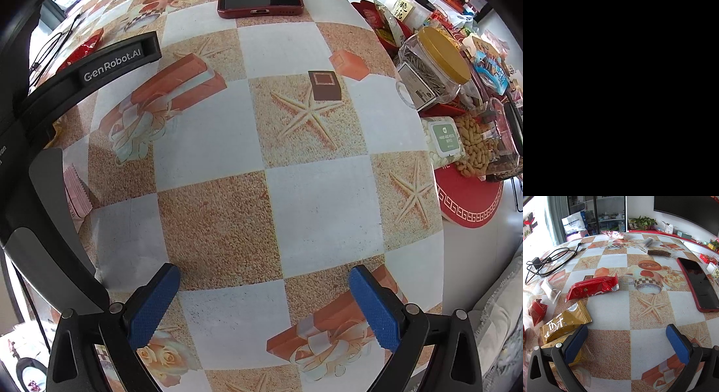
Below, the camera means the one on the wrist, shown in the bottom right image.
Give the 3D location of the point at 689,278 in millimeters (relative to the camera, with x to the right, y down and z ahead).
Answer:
(144, -34, 156)

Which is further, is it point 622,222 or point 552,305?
point 622,222

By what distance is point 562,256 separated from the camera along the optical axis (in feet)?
0.87

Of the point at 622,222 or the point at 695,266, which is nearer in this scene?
the point at 695,266

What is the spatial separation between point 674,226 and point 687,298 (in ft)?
5.92

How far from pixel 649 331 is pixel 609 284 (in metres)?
0.09

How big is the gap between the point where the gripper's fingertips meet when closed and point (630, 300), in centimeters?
3.4

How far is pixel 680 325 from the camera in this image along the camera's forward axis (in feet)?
0.35

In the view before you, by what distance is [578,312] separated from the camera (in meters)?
0.12

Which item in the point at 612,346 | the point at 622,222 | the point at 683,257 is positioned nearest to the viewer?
the point at 612,346

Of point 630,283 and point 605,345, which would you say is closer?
point 605,345

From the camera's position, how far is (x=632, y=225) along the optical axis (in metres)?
1.06

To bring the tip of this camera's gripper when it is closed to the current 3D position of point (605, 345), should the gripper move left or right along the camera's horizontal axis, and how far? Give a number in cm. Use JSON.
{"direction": "left", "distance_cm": 2.8}

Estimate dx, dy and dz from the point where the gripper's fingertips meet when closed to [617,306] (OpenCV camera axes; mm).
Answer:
(-14, -23, 5)

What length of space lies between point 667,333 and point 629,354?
0.175 ft

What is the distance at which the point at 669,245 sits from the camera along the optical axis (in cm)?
27.4

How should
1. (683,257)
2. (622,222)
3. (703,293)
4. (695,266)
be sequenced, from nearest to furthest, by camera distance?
(703,293)
(695,266)
(683,257)
(622,222)

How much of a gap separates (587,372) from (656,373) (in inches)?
3.13

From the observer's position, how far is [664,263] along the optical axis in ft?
0.65

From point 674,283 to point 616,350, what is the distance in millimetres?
153

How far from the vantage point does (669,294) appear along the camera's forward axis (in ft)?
0.47

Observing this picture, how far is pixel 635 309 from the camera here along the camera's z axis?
129 mm

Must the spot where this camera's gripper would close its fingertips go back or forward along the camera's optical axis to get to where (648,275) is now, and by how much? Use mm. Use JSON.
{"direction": "forward", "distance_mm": 44}

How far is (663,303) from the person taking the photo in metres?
0.13

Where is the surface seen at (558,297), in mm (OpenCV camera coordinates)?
(-119, 5, 150)

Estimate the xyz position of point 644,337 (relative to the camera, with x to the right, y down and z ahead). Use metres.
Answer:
(0.029, 0.054, 0.103)

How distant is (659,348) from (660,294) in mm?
86
